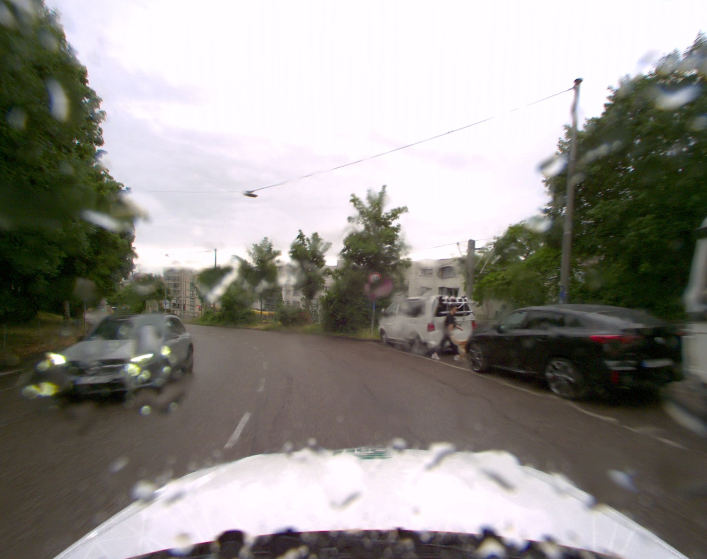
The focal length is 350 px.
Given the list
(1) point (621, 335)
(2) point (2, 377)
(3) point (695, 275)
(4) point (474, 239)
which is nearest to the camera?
(3) point (695, 275)

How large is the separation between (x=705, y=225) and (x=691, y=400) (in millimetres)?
1712

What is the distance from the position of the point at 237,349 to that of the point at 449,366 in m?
10.4

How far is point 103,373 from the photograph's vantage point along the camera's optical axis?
6697mm

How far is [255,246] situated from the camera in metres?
31.5

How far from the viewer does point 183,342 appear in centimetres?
916

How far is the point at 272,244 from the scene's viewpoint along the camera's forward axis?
32.2 meters

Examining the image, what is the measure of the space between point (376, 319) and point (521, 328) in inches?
442

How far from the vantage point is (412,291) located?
5346 cm

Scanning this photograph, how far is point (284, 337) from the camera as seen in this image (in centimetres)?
2150

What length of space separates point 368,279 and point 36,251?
42.9 ft

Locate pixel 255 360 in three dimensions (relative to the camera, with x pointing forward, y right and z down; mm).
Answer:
(11725, -3275, 2686)

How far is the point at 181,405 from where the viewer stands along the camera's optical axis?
6.09m

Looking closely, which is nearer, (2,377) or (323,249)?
(2,377)

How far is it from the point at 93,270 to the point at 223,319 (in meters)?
26.9

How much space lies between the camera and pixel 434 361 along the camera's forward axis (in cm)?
1039

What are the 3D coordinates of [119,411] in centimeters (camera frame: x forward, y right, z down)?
(649, -439, 244)

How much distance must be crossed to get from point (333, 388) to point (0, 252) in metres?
10.2

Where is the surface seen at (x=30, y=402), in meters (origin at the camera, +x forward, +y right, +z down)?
(6.73, -6.24, 2.35)

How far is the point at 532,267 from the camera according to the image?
3054 centimetres

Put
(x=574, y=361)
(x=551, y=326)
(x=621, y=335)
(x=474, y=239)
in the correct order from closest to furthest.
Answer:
(x=621, y=335), (x=574, y=361), (x=551, y=326), (x=474, y=239)

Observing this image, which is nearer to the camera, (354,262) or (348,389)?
(348,389)

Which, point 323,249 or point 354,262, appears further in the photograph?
point 323,249
